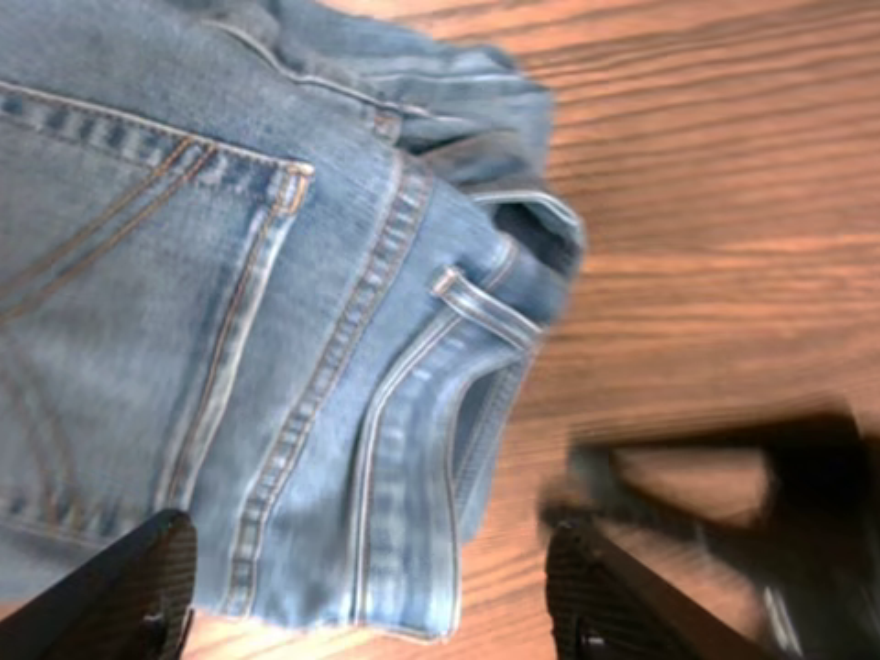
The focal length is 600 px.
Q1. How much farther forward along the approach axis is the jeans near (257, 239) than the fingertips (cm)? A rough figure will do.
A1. 15 centimetres

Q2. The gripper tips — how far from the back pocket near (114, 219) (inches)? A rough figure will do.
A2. 7 inches

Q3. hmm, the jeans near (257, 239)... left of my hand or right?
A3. left

